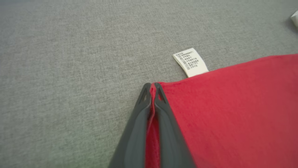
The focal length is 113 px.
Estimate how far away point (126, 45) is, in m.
0.115
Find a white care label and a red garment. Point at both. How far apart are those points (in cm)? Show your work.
White care label: pixel (191, 61), depth ≈ 11.1 cm
Red garment: pixel (232, 111), depth ≈ 9.6 cm
Gap across the image ≈ 5.5 cm
Depth gap = 11.1 − 9.6 = 1.5 cm
Total distance = √(gap across the image² + depth gap²) = √(5.5² + 1.5²) = 5.7 cm
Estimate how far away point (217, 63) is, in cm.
11.5
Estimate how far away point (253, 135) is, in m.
0.090
